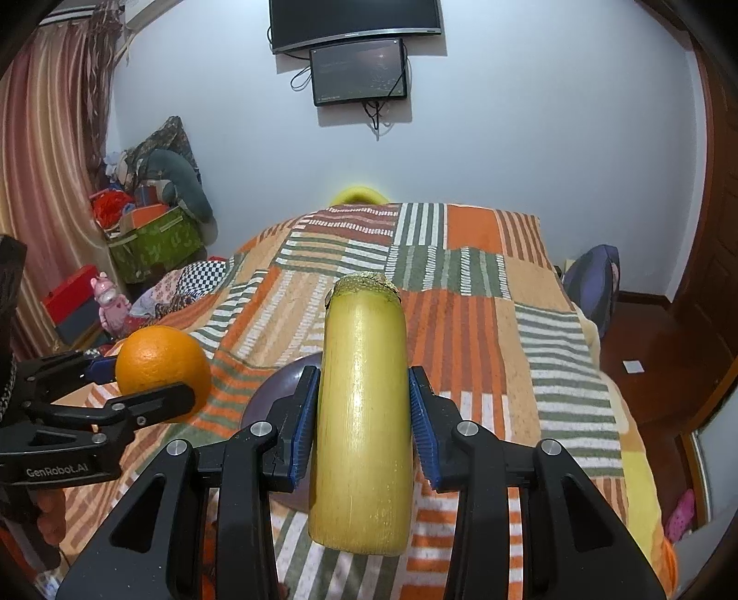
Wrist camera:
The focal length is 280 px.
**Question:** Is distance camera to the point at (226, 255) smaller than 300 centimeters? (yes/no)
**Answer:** yes

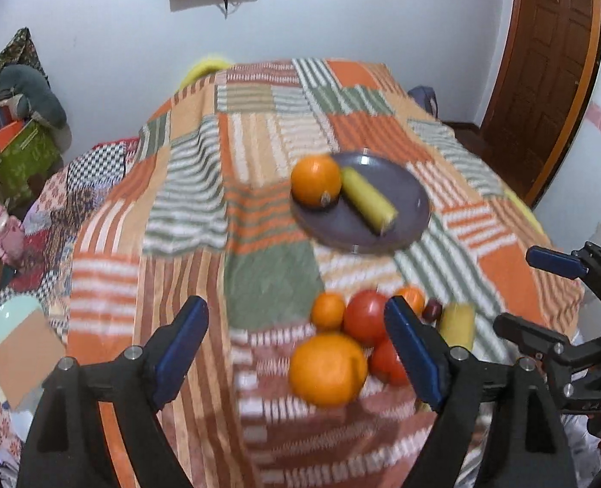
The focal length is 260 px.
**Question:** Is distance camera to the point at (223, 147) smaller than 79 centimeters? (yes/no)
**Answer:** yes

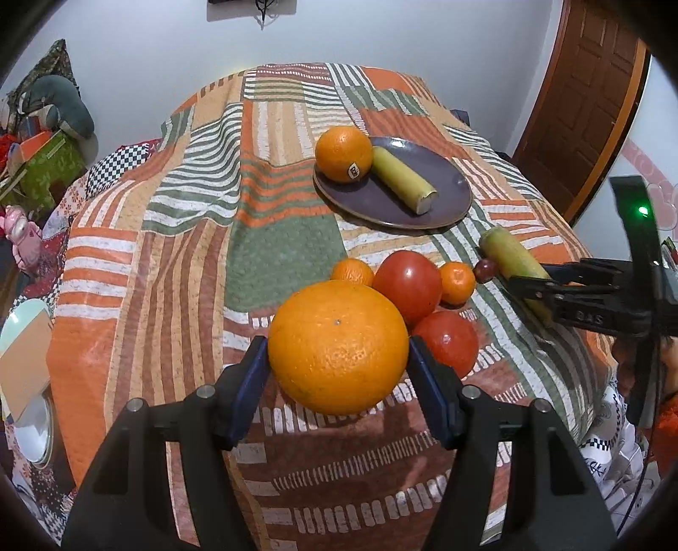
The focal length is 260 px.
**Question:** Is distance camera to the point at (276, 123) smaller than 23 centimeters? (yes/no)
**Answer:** no

